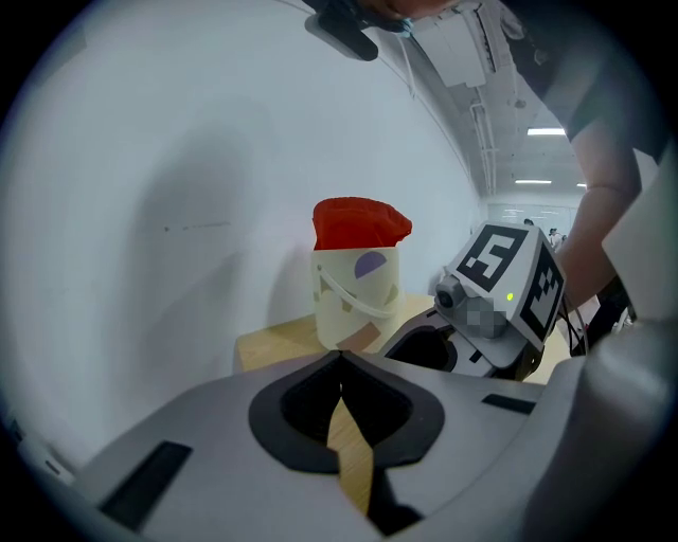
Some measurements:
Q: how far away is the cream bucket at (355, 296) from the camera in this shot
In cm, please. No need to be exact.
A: ~25 centimeters.
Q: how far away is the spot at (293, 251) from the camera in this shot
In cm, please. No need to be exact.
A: ~41 centimeters.
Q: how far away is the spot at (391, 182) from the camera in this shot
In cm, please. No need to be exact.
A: ~66 centimeters.
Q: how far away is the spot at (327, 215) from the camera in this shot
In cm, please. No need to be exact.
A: ~24 centimeters.
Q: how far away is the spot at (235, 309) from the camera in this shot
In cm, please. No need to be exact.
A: ~32 centimeters.
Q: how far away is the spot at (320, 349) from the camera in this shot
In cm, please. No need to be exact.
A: ~30 centimeters.
